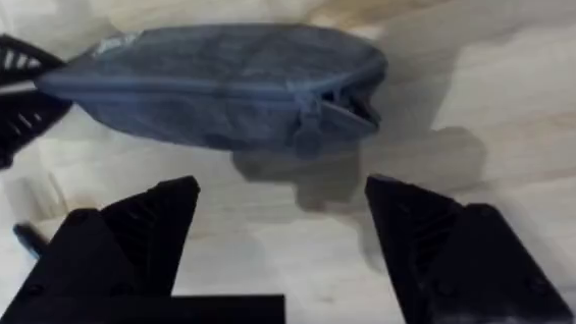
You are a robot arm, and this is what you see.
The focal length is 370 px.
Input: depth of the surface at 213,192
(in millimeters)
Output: 323mm
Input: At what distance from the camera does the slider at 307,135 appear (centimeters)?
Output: 21.3cm
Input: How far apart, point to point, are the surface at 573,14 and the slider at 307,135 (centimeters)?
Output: 19.2cm
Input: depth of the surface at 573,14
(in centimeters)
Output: 24.3cm
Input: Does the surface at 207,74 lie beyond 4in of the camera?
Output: yep
